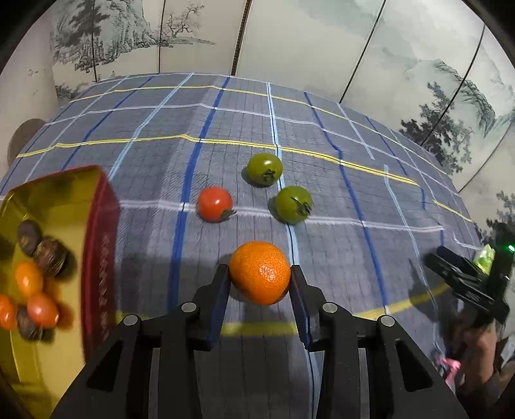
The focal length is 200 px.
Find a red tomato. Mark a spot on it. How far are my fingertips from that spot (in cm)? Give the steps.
Where the fingertips would meet: at (257, 269), depth ~ 13.1 cm
Red tomato: at (215, 201), depth ~ 16.3 cm
Forward = object depth - fingertip depth = 16.3 - 13.1 = 3.2 cm
Right of the fingertips ~ -3.6 cm
Down from the fingertips ~ -4.9 cm
Straight-line distance = sqrt(forward**2 + right**2 + down**2) = sqrt(3.2**2 + (-3.6)**2 + (-4.9)**2) = 6.9 cm
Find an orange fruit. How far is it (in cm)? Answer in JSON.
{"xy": [258, 265], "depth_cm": 10.4}
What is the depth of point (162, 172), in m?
0.197
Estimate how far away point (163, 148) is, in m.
0.220
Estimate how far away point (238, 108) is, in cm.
31.3
